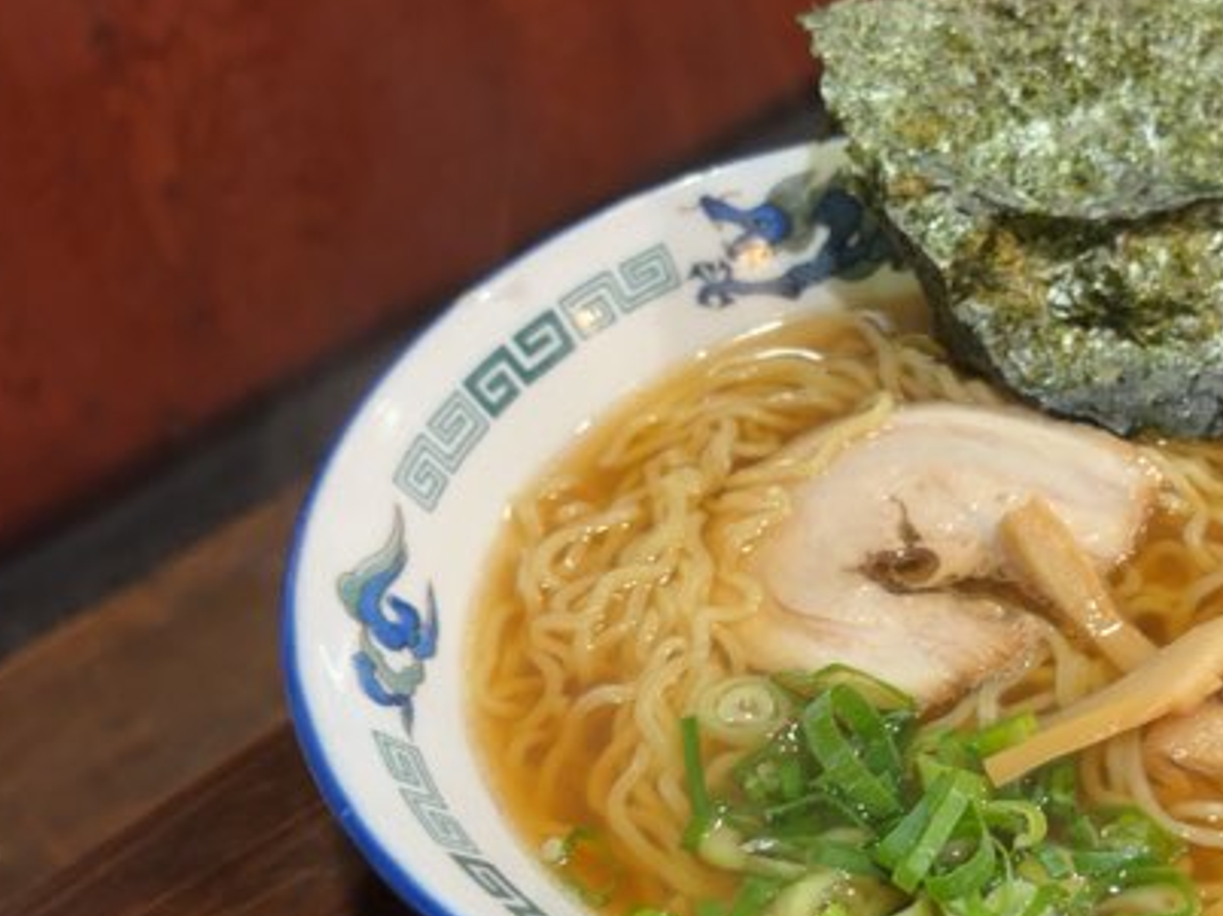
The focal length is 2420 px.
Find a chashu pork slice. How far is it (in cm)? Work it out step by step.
Location: (932, 543)
Endpoints: (740, 634), (1130, 445)
Apparent span = √((1130 − 740)² + (634 − 445)²) = 433 px
Real span ≈ 7.0 cm
Distance from the camera = focal length × real span / apparent span = 2420 × 7.0 / 433 = 39.1 cm
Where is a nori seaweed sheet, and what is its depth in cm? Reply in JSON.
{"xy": [1178, 178], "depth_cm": 36.7}
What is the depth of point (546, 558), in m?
0.382
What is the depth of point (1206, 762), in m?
0.348
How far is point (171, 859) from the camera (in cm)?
35.8
